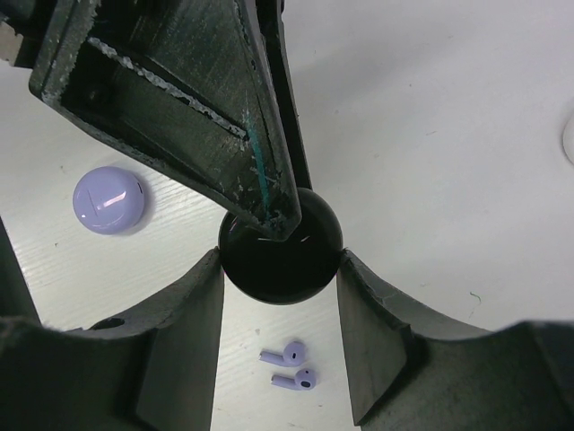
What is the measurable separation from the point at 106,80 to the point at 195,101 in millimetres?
27

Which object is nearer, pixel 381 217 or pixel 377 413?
pixel 377 413

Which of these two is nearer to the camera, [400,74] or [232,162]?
[232,162]

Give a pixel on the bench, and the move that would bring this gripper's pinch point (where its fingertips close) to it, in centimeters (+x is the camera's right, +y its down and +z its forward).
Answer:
(448, 135), offset (12.0, -7.6, 10.5)

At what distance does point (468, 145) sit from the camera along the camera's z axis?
253 millimetres

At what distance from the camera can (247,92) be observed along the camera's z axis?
0.103 meters

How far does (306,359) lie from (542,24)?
0.298 meters

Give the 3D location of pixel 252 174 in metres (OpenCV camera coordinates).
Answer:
(-0.011, -0.013, 0.112)

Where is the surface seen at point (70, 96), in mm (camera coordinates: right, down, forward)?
(-61, -34, 98)

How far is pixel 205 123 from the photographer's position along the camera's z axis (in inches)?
4.21

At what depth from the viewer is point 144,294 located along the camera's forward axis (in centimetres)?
25.9

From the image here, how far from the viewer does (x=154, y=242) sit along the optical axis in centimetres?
26.0

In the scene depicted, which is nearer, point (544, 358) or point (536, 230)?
point (544, 358)

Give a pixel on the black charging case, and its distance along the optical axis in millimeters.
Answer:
(279, 264), 130 millimeters

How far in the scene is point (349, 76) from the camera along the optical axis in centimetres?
25.9

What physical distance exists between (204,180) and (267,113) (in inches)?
1.16

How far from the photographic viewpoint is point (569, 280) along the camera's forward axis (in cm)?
24.6

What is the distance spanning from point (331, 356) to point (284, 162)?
7.38 inches

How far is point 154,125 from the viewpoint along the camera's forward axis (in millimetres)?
109
